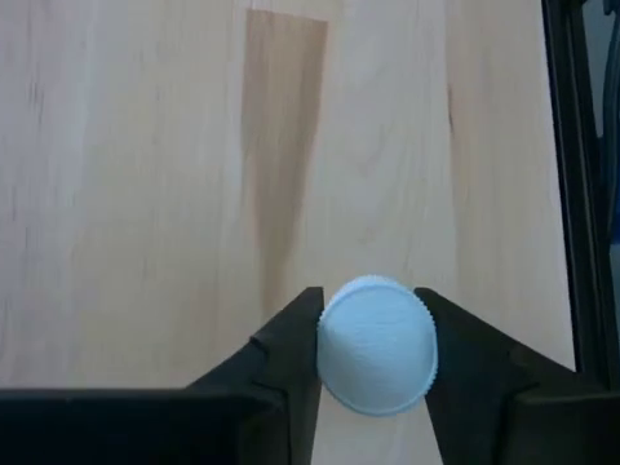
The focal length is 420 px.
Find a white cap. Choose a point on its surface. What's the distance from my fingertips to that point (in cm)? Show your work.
Where the fingertips would meet: pixel (376, 309), depth ≈ 11.0 cm
White cap: pixel (376, 330), depth ≈ 8.4 cm
Forward = object depth − fingertip depth = 8.4 − 11.0 = -2.6 cm
Right of the fingertips ≈ -0.2 cm
Down from the fingertips ≈ 0.0 cm
Distance = √(forward² + right² + down²) = √((-2.6)² + (-0.2)² + 0.0²) = 2.6 cm
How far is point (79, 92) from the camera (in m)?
0.138
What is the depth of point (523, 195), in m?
0.173
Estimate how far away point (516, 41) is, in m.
0.184
